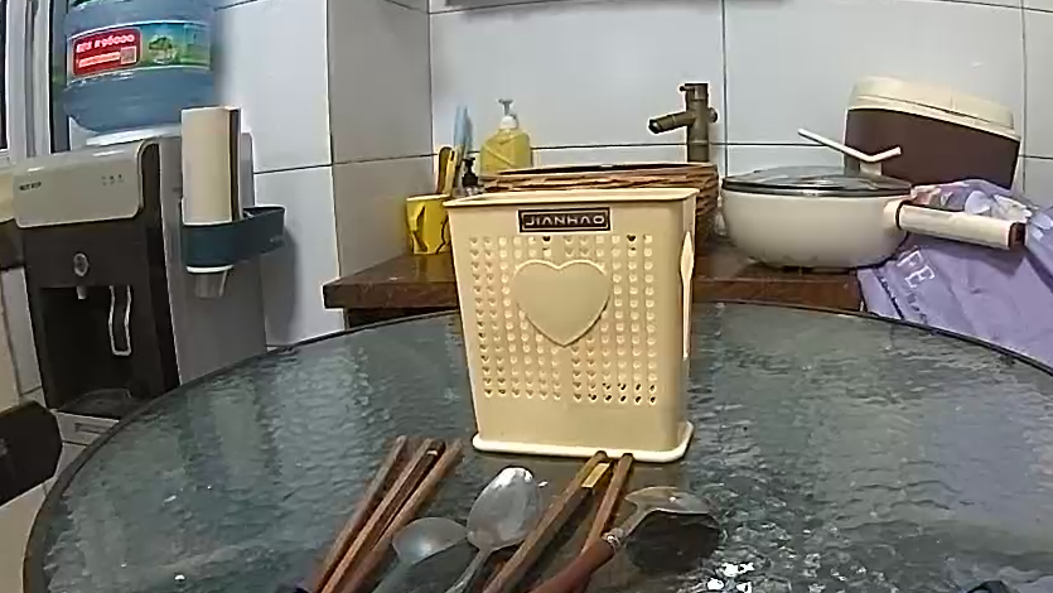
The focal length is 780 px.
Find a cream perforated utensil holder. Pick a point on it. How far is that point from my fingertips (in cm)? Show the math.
Where the fingertips would meet: at (642, 576), depth ≈ 12.9 cm
Cream perforated utensil holder: at (576, 285), depth ≈ 43.5 cm
Ahead = object depth - fingertip depth = 43.5 - 12.9 = 30.6 cm
Right of the fingertips ≈ -3.4 cm
Down from the fingertips ≈ -7.9 cm
Straight-line distance = sqrt(ahead^2 + right^2 + down^2) = sqrt(30.6^2 + (-3.4)^2 + (-7.9)^2) = 31.8 cm
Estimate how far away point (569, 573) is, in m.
0.324
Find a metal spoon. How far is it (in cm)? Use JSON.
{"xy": [507, 507], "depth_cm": 37.1}
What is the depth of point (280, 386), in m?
0.622
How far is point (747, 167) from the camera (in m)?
1.442
